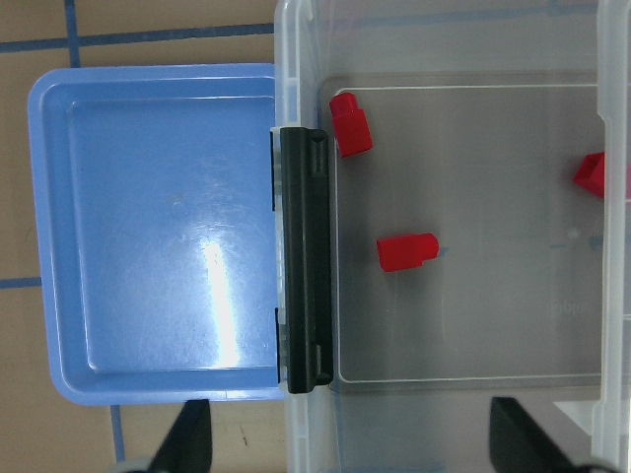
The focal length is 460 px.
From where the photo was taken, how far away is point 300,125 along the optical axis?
0.980 feet

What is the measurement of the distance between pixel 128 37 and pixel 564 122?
1.483ft

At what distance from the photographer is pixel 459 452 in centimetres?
49.7

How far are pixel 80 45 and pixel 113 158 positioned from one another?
0.388 feet

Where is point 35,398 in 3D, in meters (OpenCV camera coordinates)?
(-0.309, 0.177, 0.493)

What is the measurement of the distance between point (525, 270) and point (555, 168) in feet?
0.362

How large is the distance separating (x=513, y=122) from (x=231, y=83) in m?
0.287

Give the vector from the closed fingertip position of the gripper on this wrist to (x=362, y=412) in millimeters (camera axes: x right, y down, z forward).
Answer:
(34, 132, 333)

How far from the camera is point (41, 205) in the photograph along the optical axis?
45.2 cm

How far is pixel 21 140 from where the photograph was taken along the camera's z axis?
18.52 inches

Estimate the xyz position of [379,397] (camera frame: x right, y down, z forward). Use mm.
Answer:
(64, 174, 492)

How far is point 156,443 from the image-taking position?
0.497 m

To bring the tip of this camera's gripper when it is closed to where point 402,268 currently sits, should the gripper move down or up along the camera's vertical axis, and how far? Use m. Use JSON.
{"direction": "up", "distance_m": 0.027}

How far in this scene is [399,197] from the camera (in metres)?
0.472

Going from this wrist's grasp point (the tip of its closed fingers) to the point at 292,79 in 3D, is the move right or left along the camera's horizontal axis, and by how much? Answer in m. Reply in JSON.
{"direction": "left", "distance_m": 0.030}

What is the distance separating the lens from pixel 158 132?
1.530ft

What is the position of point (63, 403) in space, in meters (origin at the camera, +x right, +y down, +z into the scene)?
(-0.278, 0.182, 0.493)

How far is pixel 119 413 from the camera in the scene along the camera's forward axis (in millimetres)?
493

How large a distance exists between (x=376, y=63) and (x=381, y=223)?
162 mm

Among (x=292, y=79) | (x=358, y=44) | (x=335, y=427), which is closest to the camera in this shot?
(x=292, y=79)

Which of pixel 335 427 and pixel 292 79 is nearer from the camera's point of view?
pixel 292 79

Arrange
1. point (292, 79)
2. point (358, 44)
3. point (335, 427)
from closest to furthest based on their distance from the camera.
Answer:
point (292, 79)
point (358, 44)
point (335, 427)

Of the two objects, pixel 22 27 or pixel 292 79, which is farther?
pixel 22 27

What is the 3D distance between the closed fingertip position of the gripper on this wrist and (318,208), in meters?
0.169

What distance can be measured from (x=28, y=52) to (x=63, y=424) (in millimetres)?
395

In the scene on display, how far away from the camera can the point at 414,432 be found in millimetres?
495
